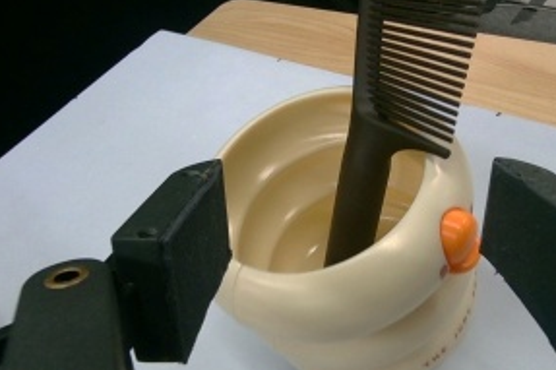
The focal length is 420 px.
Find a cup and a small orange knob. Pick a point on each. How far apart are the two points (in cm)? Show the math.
Cup: pixel (353, 305), depth ~ 12.3 cm
Small orange knob: pixel (458, 239), depth ~ 12.3 cm
Offset across the image ~ 3.6 cm
Depth offset = 12.3 - 12.3 = 0.0 cm
Total distance = sqrt(offset across the image**2 + depth offset**2) = sqrt(3.6**2 + 0.0**2) = 3.6 cm
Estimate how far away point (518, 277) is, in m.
0.09
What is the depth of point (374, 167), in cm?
14.8
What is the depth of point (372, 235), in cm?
16.3
